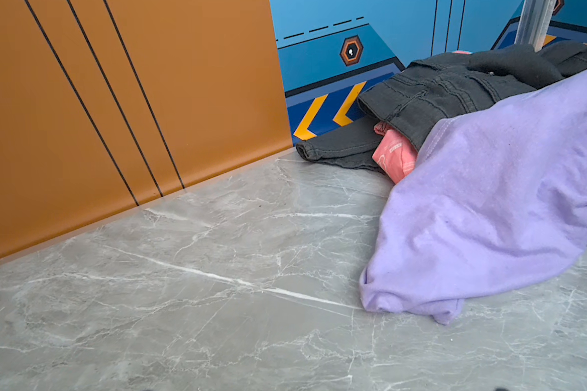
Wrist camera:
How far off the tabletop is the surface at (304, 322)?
Approximately 0 cm.
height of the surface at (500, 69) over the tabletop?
Approximately 10 cm.
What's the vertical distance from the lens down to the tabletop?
Approximately 30 cm.
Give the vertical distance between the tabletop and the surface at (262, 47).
Approximately 15 cm.
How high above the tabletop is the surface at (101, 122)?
Approximately 11 cm.
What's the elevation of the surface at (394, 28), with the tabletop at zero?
Approximately 12 cm.
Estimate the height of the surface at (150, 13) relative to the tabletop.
Approximately 22 cm.
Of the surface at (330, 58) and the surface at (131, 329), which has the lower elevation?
The surface at (131, 329).
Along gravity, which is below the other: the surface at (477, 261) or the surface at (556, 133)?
The surface at (477, 261).
